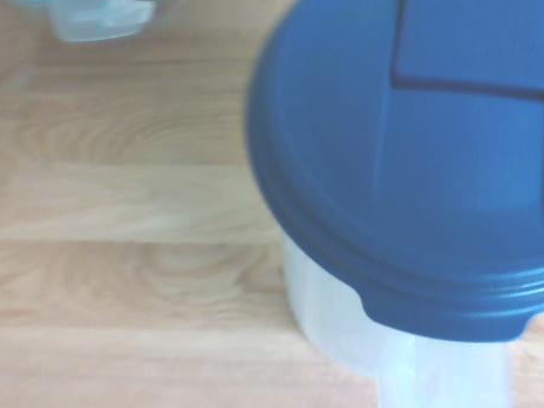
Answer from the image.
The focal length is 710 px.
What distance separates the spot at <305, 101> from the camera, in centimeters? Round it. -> 23 centimeters
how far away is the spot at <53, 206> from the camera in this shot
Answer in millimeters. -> 429 millimeters
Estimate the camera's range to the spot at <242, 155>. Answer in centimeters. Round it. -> 44 centimeters
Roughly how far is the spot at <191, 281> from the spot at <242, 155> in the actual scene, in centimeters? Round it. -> 8 centimeters
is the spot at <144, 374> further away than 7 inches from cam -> yes
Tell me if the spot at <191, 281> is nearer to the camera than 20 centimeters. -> no
